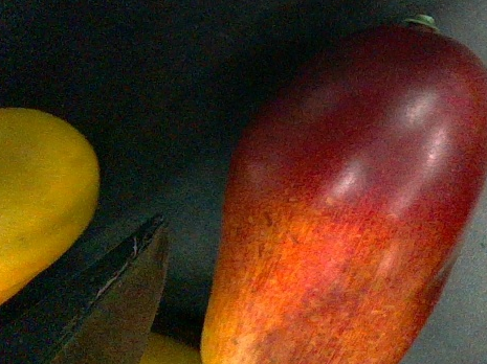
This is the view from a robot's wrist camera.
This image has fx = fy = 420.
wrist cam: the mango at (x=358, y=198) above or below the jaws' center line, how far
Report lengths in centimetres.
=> Up: 1.5 cm
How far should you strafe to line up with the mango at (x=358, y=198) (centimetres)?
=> Right: 0.3 cm
